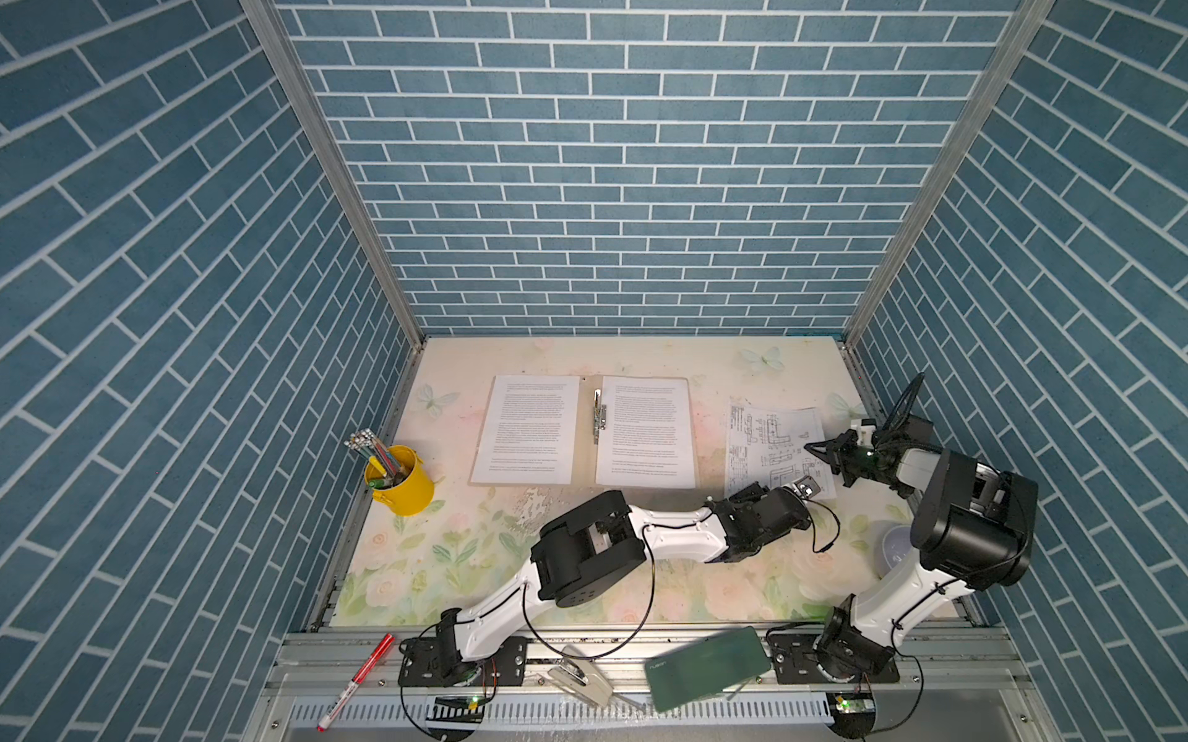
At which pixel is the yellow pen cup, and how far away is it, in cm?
(398, 478), 82.8 cm
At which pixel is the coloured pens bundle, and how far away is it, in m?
(384, 469), 0.857 m
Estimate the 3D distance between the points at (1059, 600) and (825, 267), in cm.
75.7
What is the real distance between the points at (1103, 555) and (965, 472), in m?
0.32
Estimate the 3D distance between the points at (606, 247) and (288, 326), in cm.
64.8
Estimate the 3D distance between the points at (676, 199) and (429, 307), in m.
0.70
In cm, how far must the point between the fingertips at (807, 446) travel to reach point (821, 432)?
5.3
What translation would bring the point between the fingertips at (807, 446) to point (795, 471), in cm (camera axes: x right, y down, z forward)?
-4.3, 4.4, -4.5
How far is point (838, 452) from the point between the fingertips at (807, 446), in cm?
10.6
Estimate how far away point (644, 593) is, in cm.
82.3
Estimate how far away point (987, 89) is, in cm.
79.6
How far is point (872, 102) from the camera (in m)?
0.83
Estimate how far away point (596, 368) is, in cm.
117.0
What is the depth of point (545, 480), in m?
0.97
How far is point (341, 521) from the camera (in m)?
0.95
